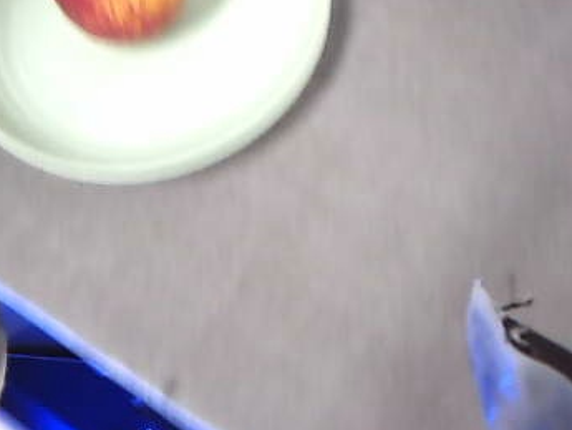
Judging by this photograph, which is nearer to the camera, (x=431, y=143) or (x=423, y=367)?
(x=423, y=367)

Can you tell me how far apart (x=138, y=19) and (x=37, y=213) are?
109mm

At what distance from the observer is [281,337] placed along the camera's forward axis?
1.142 ft

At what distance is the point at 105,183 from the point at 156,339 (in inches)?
3.27

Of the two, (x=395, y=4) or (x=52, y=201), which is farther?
(x=395, y=4)

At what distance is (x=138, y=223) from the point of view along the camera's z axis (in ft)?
1.199

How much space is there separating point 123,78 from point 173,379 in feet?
0.507

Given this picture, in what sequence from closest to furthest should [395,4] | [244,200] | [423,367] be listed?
[423,367] < [244,200] < [395,4]

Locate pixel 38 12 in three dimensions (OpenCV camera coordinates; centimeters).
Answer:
(-13.3, -10.9, 39.2)

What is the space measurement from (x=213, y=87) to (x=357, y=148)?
8.0 cm

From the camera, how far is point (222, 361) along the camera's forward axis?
34.6cm

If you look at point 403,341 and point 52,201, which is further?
point 52,201

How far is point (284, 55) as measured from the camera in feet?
1.233

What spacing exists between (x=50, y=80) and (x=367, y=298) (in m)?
0.196

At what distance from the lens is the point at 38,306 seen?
355 mm

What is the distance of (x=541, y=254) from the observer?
35.5cm

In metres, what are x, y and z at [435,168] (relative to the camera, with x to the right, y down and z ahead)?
(0.073, -0.023, 0.368)

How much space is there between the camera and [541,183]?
1.195 ft

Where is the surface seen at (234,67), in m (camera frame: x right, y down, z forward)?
(-0.026, -0.076, 0.382)

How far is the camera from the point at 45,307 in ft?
1.165

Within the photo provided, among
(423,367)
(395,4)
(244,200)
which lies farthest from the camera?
(395,4)

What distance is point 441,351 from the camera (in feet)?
1.130

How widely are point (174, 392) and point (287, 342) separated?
0.184 feet
